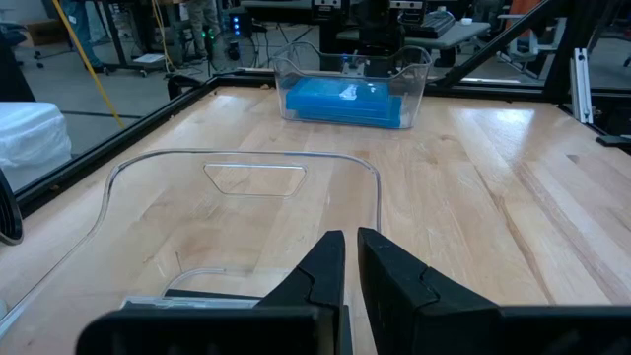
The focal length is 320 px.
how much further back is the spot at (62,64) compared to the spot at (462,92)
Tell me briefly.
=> Close to 3.967 meters.
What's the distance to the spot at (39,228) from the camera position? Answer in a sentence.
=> I'd estimate 0.338 meters.
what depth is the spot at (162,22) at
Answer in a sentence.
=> It's about 3.875 meters away.
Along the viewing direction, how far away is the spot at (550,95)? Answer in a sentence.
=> Its depth is about 0.668 meters.
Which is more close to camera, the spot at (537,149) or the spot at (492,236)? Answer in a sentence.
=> The spot at (492,236) is closest.
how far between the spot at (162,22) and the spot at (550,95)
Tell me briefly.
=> roughly 4.379 meters
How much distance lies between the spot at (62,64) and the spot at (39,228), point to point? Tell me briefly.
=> ~5.837 meters
